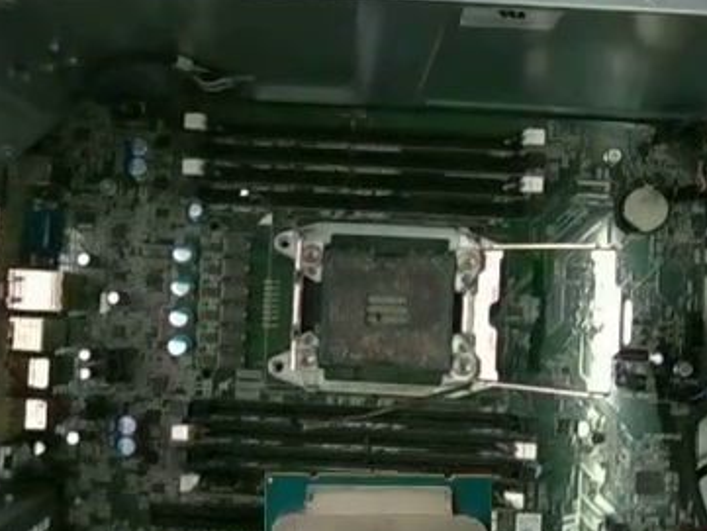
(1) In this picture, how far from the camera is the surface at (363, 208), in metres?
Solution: About 0.350 m.
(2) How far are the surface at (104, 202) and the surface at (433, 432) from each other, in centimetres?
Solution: Just about 18.0 cm.
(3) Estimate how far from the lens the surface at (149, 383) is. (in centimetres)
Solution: Somewhere near 34.5 cm.
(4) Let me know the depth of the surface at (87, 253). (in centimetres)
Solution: It's roughly 33.9 cm from the lens.
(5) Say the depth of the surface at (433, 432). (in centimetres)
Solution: 34.6 cm or so.
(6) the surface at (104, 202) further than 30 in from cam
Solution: no
